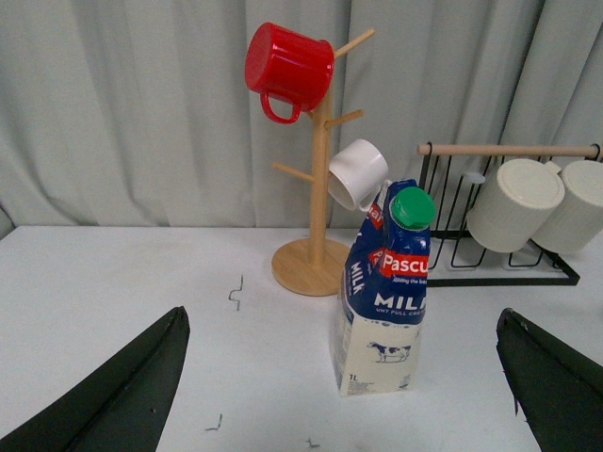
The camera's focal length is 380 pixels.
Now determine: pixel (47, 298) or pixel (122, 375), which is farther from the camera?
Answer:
Pixel (47, 298).
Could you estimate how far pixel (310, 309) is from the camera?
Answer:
Around 473 mm.
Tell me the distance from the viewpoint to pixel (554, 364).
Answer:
Around 79 mm.
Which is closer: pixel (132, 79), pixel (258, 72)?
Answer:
Pixel (258, 72).
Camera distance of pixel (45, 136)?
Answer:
Around 525 mm.
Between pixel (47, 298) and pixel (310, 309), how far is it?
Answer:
Around 342 mm.
